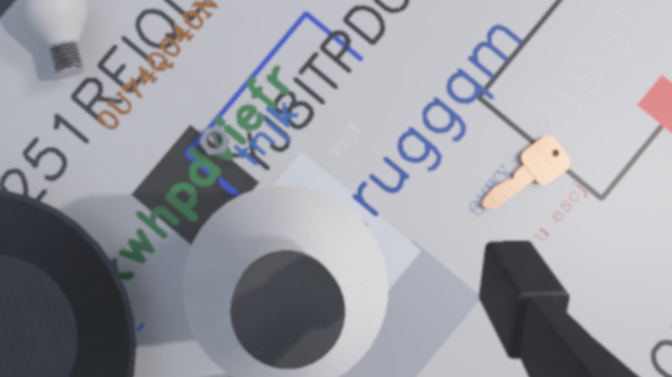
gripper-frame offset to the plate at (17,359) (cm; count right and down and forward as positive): [-12, 14, 14]
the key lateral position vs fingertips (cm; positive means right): 14
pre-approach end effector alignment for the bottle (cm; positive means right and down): [1, 2]
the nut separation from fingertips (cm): 19
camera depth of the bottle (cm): 17
